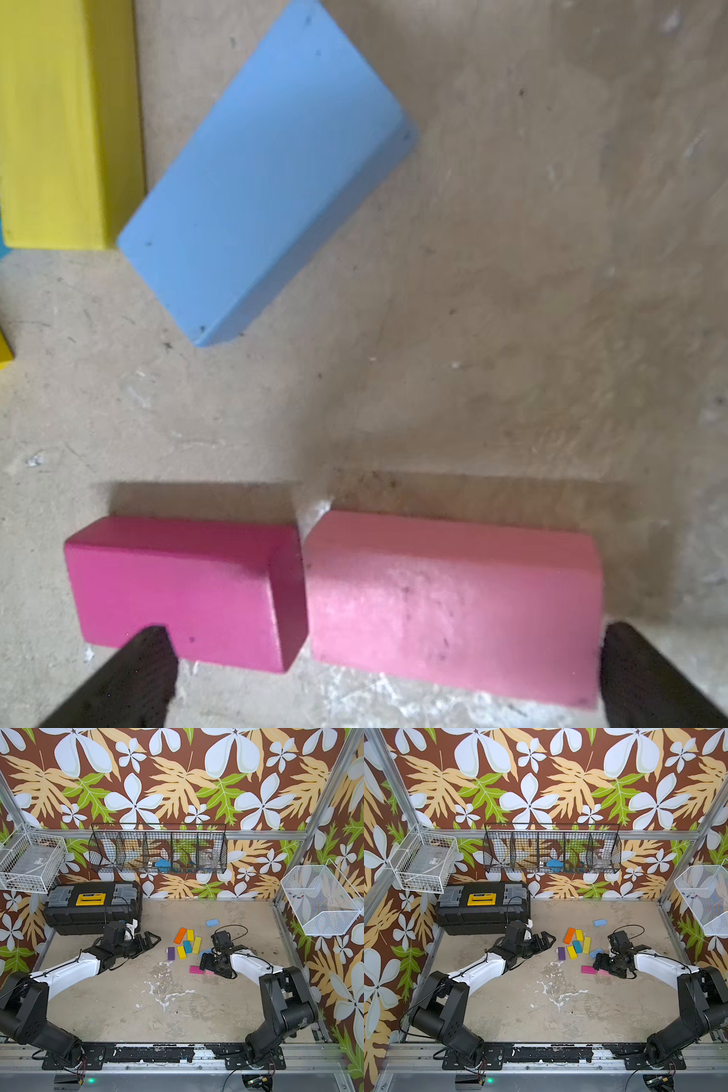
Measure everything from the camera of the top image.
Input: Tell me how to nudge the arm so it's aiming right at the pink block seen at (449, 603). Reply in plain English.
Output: Approximately 1.3 cm to the right and 0.9 cm up.
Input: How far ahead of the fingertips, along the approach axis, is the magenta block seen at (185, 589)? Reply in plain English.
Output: The magenta block seen at (185, 589): 2.0 cm.
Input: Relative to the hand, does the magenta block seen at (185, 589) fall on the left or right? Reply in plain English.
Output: Left, as far as I can tell.
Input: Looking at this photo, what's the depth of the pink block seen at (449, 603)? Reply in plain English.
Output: 9.5 cm or so.
